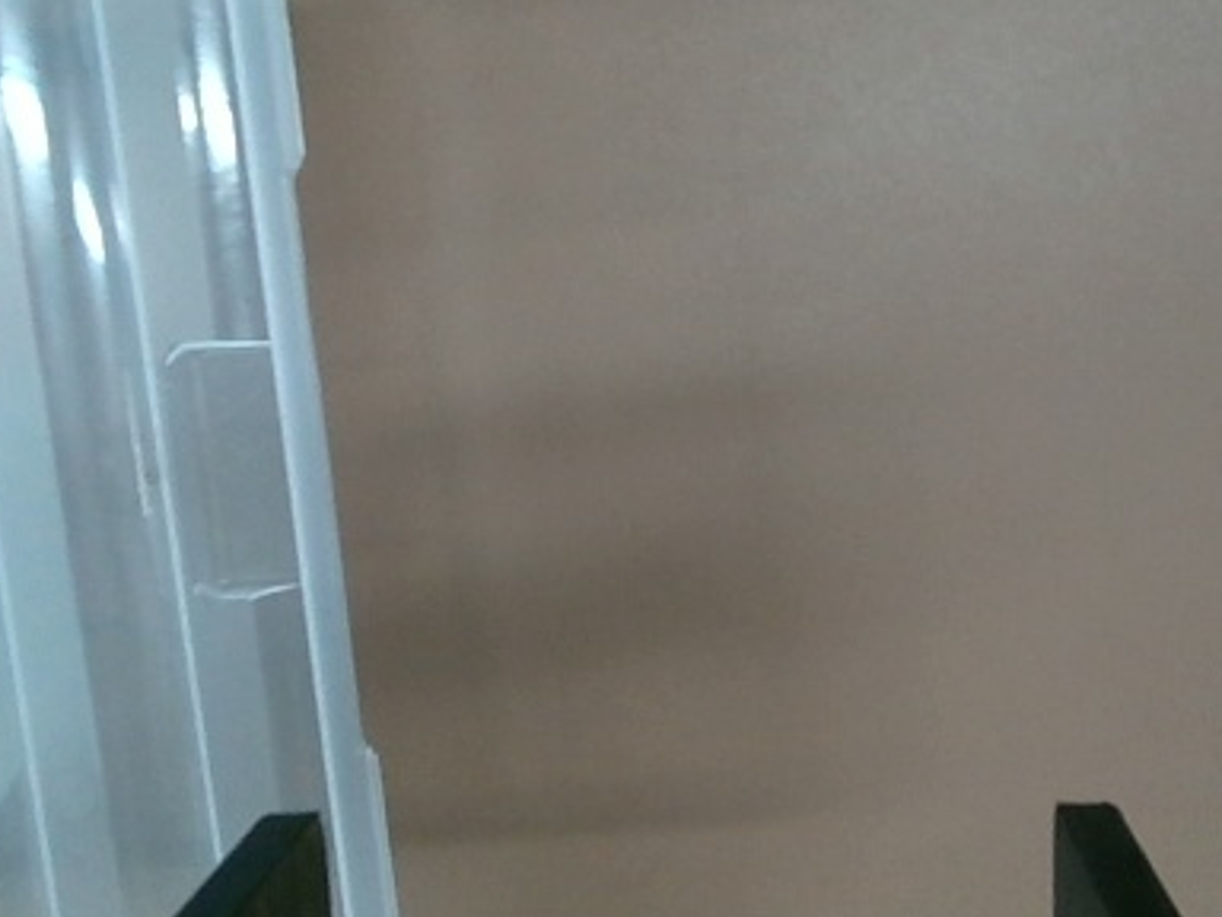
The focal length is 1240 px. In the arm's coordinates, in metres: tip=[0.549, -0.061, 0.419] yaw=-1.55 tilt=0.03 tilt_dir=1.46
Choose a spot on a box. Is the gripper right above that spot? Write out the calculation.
Box: pixel (49, 628)
Going straight down, the gripper lands at: (770, 407)
Offset right in the picture ≈ -0.243 m
Offset up in the picture ≈ -0.051 m
Picture right, in the arm's axes = (cos(yaw), sin(yaw)) = (cos(-1.55), sin(-1.55)) = (0.021, -1.000)
Picture up, in the arm's axes = (-sin(yaw), cos(yaw)) = (1.000, 0.021)
Move = offset right · picture right + offset up · picture up = -0.243 · (0.021, -1.000) + (-0.051) · (1.000, 0.021) = (-0.056, 0.242) m
Target = tip + move = (0.549, -0.061) + (-0.056, 0.242) = (0.493, 0.181) m
Distance to move = √((-0.056)² + 0.242²) = 0.248 m
Lined up (within 0.02 m)? 0.248 ≥ 0.02, so no
